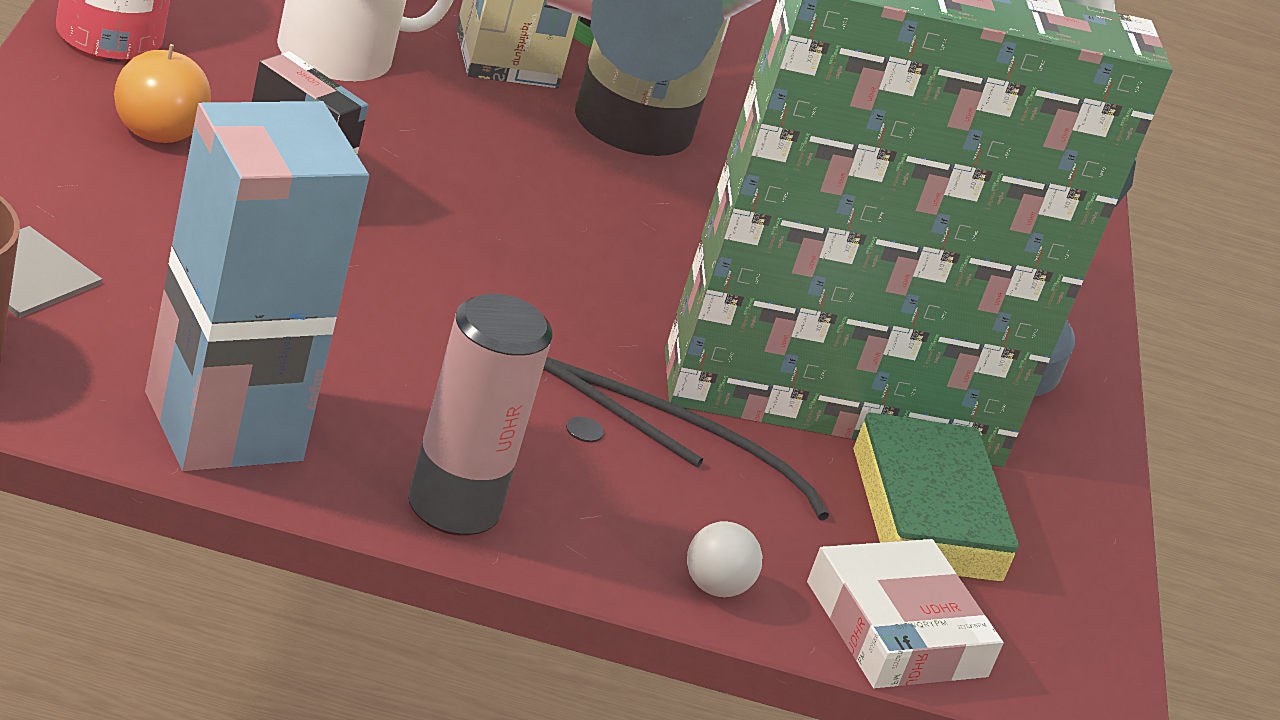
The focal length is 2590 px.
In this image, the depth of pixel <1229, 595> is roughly 295 cm.
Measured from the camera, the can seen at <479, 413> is 139 cm away.
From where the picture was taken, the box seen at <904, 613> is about 144 cm away.
